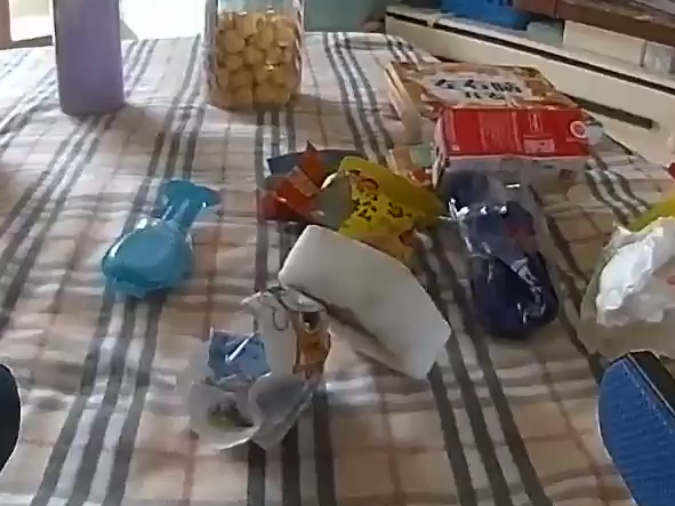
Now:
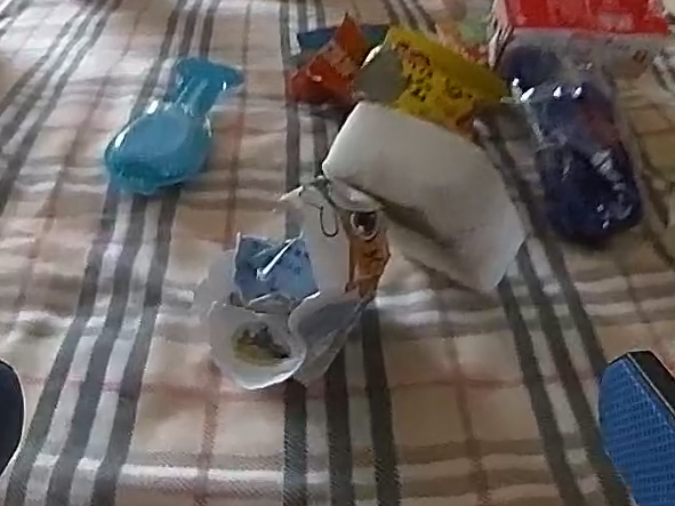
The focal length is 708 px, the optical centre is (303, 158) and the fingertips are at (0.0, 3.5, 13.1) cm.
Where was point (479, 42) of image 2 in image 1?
[425, 166]
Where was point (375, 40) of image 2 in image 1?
[332, 166]
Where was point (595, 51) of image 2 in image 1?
[523, 172]
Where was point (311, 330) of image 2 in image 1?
[267, 404]
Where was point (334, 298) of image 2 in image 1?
[284, 378]
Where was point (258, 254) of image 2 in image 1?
[226, 344]
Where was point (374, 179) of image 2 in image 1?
[318, 288]
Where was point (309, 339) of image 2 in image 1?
[266, 411]
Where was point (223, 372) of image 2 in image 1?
[199, 438]
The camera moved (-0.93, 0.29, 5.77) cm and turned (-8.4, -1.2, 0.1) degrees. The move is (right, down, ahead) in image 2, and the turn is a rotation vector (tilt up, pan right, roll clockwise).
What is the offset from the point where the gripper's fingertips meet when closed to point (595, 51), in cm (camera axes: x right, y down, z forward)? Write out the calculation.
In image 1: (523, 172)
Lens distortion: too large to triangulate
Depth: about 30.6 cm
Right of the camera: about 13.5 cm
Down from the camera: about -5.0 cm
Offset = (right, down, depth) - fingertips = (13.5, -5.0, 30.6) - (0.0, 3.5, 13.1) = (13.5, -8.5, 17.5) cm
Between the fingers? no
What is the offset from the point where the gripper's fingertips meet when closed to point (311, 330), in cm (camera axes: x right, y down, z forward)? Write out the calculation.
In image 1: (267, 404)
Lens distortion: too large to triangulate
Depth: about 19.4 cm
Right of the camera = (x - centre x) * depth / focal length = (311 - 303) * 19.4 / 708 = 0.2 cm
Down from the camera = (y - centre y) * depth / focal length = (330 - 158) * 19.4 / 708 = 4.7 cm
Offset = (right, down, depth) - fingertips = (0.2, 4.7, 19.4) - (0.0, 3.5, 13.1) = (0.2, 1.2, 6.3) cm
Between the fingers? no
